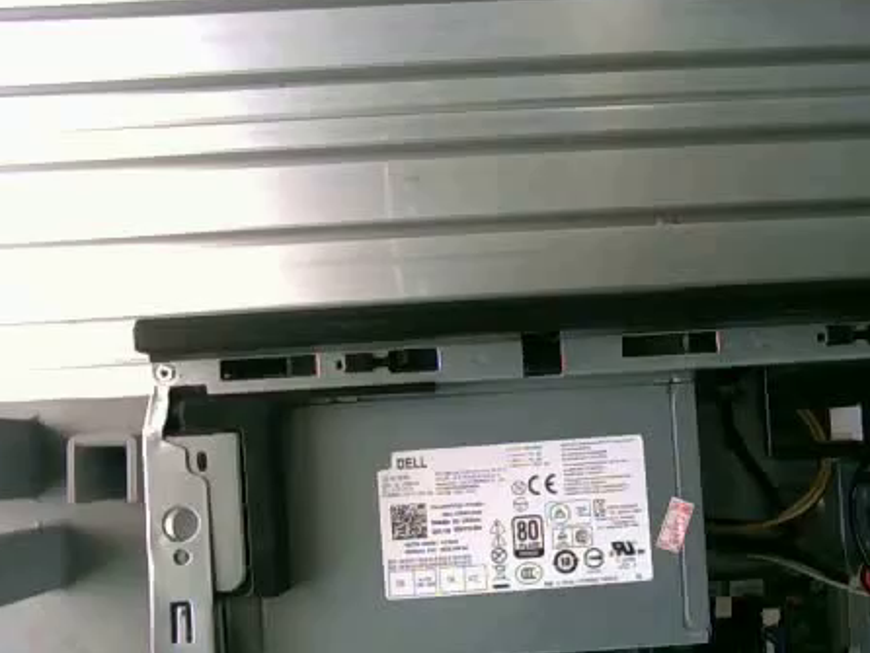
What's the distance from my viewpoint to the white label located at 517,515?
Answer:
22.4 centimetres.
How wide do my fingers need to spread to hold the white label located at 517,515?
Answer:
4.2 centimetres.
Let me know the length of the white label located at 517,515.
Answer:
7.7 centimetres.
